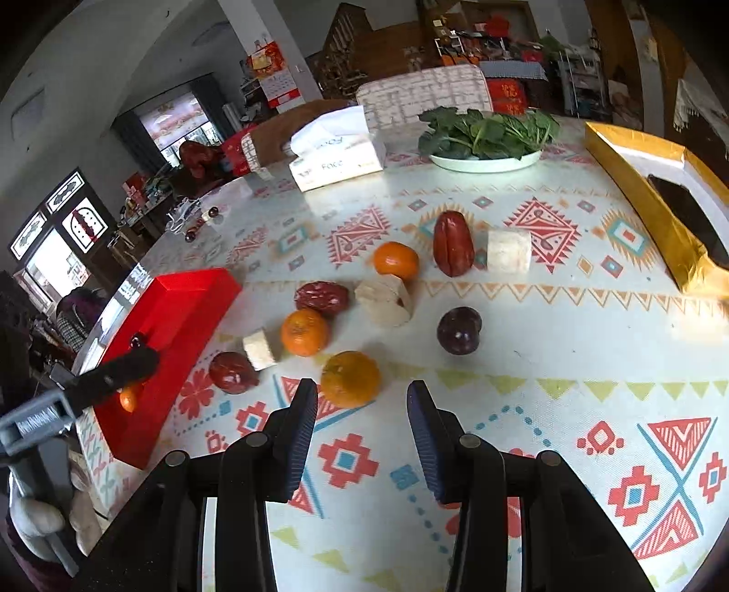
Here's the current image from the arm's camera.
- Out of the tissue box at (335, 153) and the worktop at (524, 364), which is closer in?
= worktop
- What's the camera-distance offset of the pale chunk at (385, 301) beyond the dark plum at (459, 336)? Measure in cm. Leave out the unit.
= 3.1
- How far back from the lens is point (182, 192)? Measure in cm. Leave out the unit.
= 281.7
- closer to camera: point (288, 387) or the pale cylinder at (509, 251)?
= pale cylinder at (509, 251)
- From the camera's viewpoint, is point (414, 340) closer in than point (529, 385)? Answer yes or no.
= no
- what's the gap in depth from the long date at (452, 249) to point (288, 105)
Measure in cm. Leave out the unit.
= 186.1
